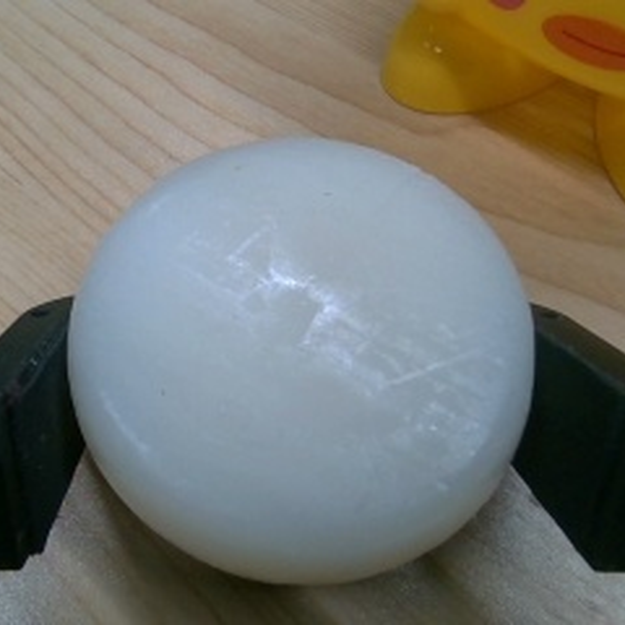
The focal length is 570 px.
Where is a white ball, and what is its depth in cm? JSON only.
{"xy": [303, 360], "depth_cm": 6.9}
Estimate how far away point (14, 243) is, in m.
0.125
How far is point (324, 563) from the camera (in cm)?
6.5
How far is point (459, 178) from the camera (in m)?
0.129
